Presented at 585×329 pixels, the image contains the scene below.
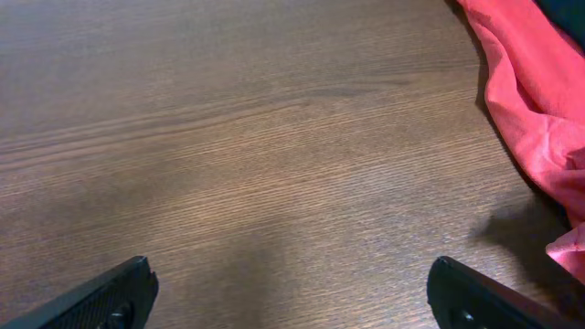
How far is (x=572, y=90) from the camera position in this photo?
0.232 meters

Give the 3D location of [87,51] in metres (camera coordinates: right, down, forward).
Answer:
(-0.220, -0.122, 0.319)

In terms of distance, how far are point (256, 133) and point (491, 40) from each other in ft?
0.790

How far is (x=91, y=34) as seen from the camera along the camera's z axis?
336mm

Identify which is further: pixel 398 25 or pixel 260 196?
pixel 398 25

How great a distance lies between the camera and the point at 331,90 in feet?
0.893

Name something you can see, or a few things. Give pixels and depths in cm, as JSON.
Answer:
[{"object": "red garment", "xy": [529, 82], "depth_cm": 24.8}]

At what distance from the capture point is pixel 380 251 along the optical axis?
194 millimetres

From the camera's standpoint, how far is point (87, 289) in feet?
0.228

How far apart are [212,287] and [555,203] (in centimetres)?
24.0

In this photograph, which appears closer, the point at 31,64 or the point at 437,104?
the point at 437,104

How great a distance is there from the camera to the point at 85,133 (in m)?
0.258

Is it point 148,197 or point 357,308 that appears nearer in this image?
point 357,308

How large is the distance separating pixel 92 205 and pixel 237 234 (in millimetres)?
114

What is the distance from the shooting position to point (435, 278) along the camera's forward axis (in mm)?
92

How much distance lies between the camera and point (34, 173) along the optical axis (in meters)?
0.238

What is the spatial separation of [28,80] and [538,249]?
461 mm

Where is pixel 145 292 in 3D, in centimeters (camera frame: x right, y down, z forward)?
(-4.5, 4.0, 9.1)
